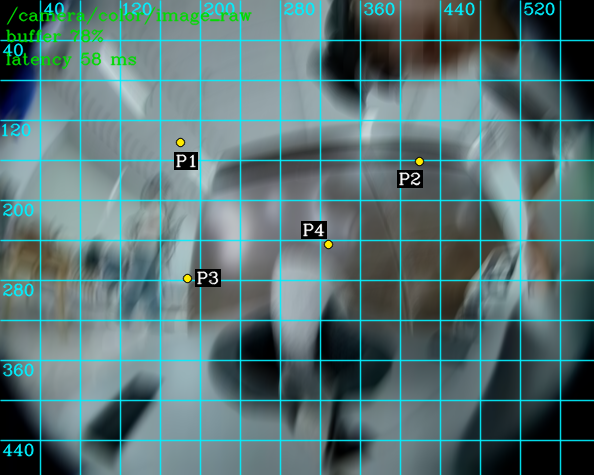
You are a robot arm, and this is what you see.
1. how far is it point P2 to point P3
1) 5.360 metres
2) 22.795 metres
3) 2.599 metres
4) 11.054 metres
1
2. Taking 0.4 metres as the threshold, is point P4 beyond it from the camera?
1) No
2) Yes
1
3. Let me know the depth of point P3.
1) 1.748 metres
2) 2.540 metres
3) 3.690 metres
3
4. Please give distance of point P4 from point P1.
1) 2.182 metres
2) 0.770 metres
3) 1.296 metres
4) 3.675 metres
4
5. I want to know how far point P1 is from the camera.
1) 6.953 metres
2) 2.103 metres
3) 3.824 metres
2
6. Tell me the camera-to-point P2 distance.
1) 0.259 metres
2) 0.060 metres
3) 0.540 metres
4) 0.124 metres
1
